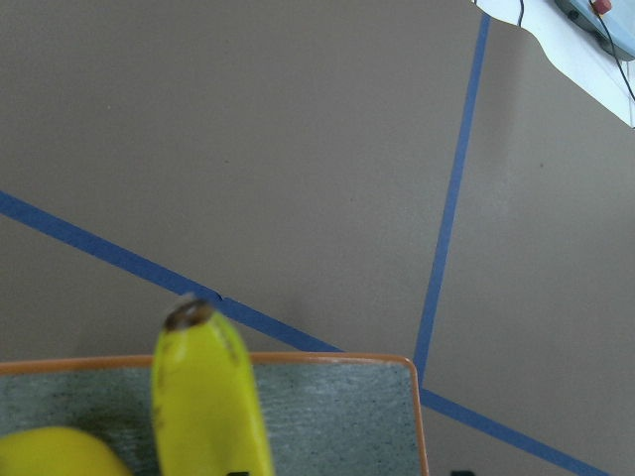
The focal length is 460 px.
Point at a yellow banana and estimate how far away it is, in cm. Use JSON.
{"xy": [208, 423], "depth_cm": 16.1}
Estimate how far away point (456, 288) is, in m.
0.331
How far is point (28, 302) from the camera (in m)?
0.210
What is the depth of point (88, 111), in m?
0.252
